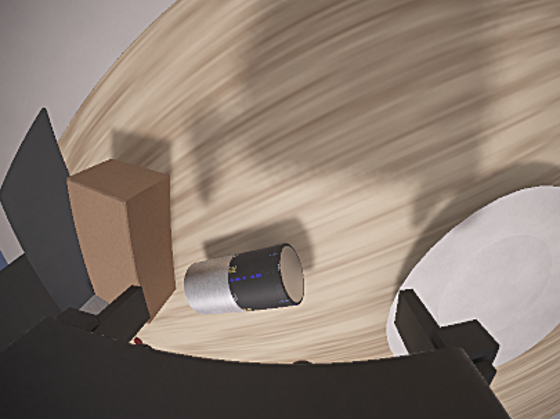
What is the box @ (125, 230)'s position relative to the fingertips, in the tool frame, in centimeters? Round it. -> 7 cm left, 3 cm up and 2 cm forward
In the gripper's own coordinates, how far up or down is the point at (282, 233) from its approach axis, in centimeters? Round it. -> 2 cm up
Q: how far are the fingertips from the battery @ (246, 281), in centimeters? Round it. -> 3 cm
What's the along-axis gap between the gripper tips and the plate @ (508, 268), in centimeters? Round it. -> 3 cm
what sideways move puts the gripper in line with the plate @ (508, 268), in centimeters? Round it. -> 14 cm right
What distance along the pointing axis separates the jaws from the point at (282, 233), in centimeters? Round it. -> 5 cm
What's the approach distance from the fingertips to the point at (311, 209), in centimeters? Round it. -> 4 cm
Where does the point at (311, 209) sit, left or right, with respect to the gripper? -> Right
